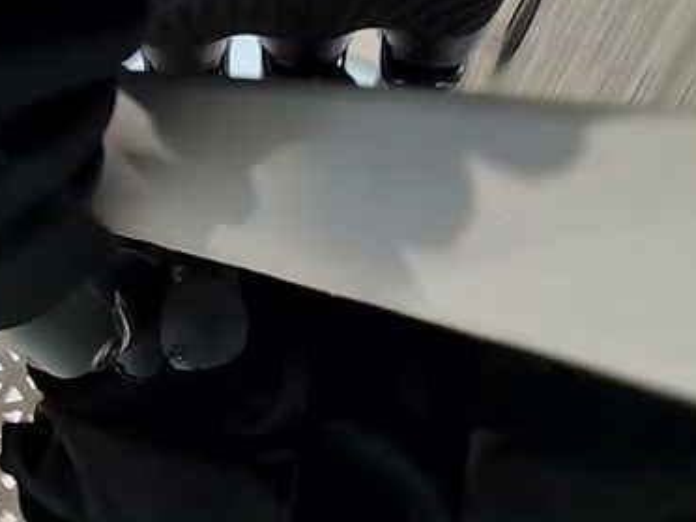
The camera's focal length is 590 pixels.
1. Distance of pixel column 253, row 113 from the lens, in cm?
8.9
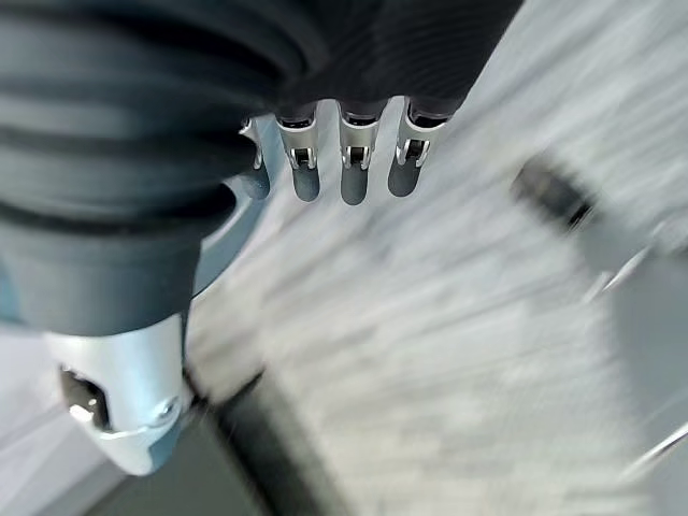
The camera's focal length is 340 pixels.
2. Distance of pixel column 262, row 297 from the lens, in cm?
99.5
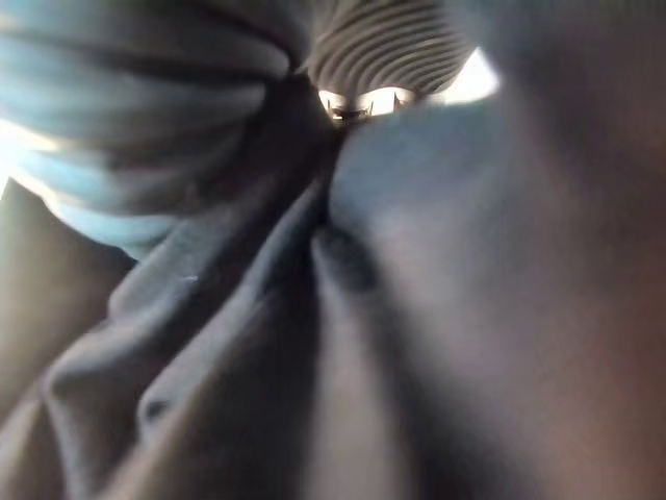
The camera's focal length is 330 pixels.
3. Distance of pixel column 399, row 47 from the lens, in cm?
6.7
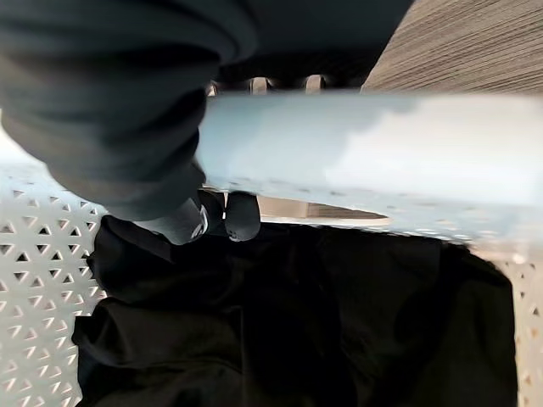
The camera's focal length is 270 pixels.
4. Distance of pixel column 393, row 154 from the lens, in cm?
5.4
